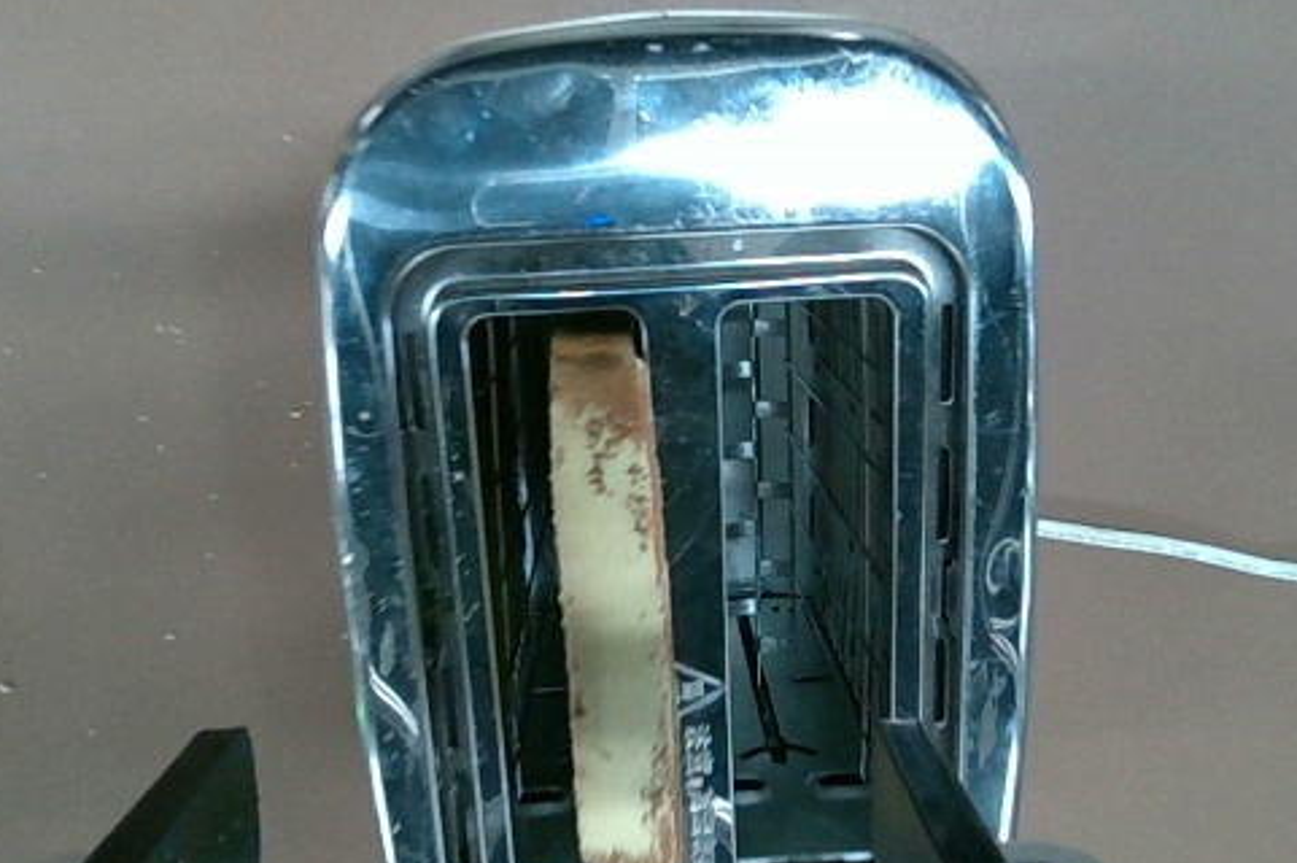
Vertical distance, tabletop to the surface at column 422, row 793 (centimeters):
17.8
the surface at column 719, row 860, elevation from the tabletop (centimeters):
17.6
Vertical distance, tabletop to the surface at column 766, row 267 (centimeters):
18.0
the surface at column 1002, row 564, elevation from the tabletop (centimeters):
17.4
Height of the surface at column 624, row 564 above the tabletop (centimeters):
21.7
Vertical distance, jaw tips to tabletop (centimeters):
24.2
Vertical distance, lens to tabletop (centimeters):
38.9
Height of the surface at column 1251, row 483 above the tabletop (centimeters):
0.0
